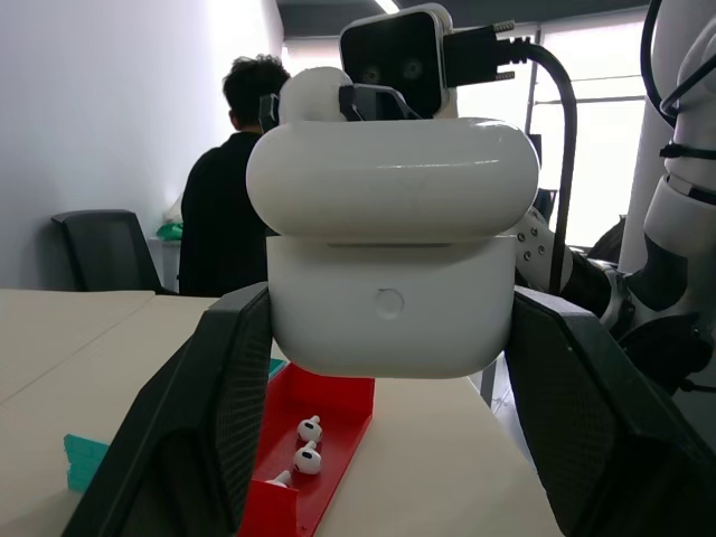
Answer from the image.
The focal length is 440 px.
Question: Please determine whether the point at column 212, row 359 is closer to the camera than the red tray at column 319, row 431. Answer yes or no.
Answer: Yes

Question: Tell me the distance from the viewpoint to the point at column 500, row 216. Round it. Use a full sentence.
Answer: Relative to the camera, the point at column 500, row 216 sits at a depth of 0.08m.

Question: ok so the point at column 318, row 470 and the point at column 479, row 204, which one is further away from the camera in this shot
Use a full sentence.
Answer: Between the point at column 318, row 470 and the point at column 479, row 204, the more distant from the lens is the point at column 318, row 470.

